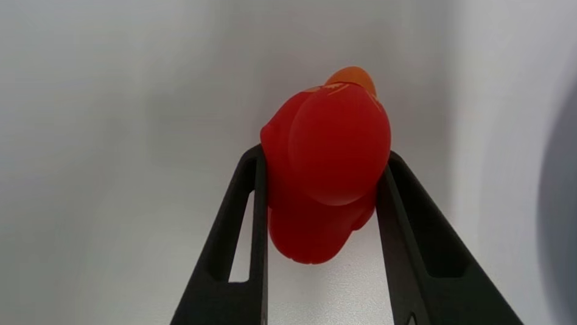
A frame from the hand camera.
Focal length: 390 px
The camera sees the spot at 159,42 at a depth of 0.143m.
Taking depth into account, the red duck near 336,152 and the spot at 465,299 are 0.045m apart.
Of the spot at 286,34 and the red duck near 336,152, the one in front from the camera's view is the red duck near 336,152.
